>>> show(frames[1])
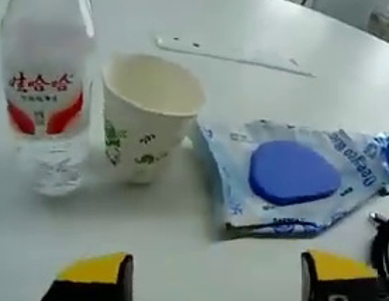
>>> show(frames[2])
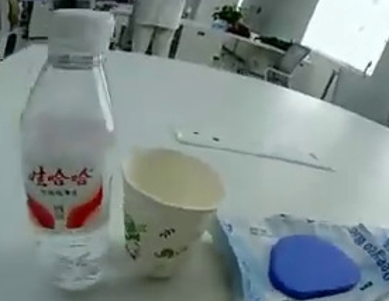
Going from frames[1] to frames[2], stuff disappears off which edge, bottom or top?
bottom

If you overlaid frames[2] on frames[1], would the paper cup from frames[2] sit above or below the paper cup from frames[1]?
below

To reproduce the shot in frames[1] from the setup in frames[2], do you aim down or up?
down

